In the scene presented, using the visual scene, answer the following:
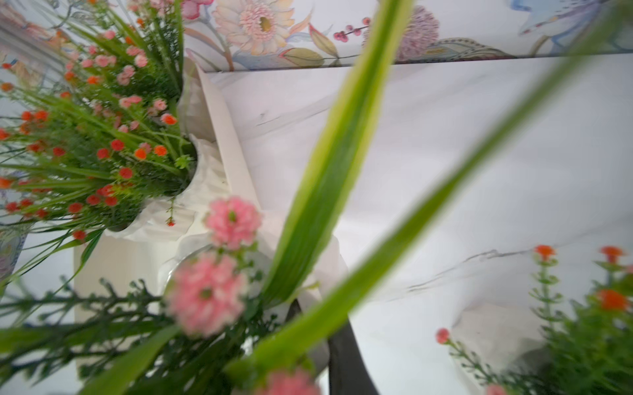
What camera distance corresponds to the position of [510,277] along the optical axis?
214mm

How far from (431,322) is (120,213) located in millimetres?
337

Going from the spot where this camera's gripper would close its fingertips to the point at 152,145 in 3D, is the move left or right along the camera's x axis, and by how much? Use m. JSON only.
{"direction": "left", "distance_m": 0.152}

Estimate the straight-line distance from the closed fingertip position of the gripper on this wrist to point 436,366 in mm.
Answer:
206

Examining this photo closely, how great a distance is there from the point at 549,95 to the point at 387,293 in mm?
260

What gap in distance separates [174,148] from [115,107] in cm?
6.0

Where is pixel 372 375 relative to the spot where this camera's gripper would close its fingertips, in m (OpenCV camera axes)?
(0.065, 0.131, 0.135)

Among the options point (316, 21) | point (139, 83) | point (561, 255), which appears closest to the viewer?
point (561, 255)

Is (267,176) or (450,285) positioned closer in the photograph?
(450,285)

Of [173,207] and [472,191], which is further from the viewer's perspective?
[173,207]

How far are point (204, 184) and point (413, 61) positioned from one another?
0.31 metres

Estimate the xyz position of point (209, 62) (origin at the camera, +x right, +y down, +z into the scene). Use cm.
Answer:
(-17.5, -21.0, 39.2)

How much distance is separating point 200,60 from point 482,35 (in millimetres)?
422

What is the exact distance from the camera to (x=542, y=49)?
25.2 centimetres

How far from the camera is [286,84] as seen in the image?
34.4 cm

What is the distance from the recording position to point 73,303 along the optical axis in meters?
0.06

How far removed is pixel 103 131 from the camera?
0.648 feet

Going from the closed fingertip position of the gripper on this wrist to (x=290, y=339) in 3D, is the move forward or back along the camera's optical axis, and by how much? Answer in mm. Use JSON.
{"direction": "back", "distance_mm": 24}

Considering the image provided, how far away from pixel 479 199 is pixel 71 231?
0.41m

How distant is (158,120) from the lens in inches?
8.86

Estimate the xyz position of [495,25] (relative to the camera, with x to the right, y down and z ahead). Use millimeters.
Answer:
(202, -165, 239)

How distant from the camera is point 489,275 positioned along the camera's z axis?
0.720 feet

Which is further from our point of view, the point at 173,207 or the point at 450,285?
the point at 173,207

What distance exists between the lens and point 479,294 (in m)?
0.22

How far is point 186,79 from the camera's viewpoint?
29.2 centimetres

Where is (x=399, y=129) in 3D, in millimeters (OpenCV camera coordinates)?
(113, -71, 278)

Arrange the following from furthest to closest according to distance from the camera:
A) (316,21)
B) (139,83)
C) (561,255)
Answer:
(316,21), (139,83), (561,255)
